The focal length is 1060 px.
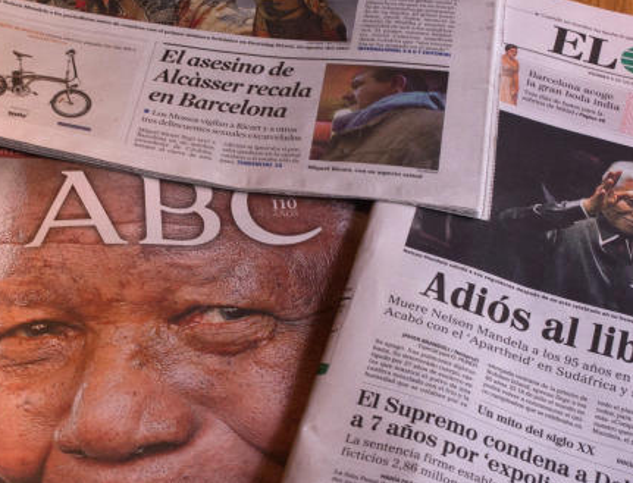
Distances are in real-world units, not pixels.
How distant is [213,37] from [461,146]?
6.2 inches

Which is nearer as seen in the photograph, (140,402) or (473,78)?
(140,402)

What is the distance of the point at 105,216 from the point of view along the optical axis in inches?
21.4

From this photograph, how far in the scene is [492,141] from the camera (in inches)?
23.3

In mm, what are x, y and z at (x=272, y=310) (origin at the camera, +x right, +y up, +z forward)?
(-22, -34, 525)

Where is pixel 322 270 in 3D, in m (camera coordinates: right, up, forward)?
(0.00, -0.01, 0.54)

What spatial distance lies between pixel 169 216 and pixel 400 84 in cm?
15

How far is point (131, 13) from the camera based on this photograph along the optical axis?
0.62m

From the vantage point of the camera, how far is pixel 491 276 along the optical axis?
55cm

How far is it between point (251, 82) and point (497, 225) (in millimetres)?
158

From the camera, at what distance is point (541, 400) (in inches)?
20.3

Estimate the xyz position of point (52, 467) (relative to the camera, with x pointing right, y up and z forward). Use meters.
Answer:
(-0.12, -0.10, 0.47)

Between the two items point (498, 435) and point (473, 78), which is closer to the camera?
point (498, 435)

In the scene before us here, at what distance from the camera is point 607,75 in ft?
2.10

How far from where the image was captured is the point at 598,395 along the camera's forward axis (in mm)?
520

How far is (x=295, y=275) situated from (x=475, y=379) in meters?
0.10

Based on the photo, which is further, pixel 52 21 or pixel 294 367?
pixel 52 21

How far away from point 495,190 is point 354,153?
76mm

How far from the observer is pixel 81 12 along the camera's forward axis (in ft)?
2.02

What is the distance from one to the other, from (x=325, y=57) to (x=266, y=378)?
0.21m

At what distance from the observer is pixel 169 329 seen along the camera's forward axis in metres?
0.51
